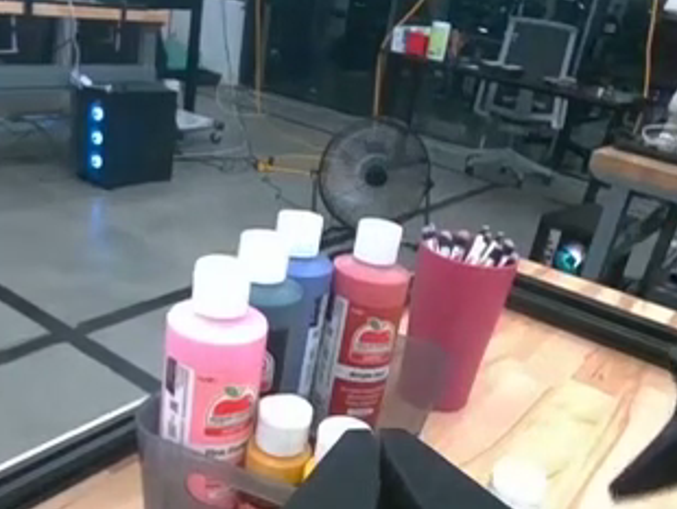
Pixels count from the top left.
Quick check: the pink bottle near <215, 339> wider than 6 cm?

No

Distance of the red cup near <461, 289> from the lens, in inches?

20 in

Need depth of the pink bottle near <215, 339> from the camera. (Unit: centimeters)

33 cm

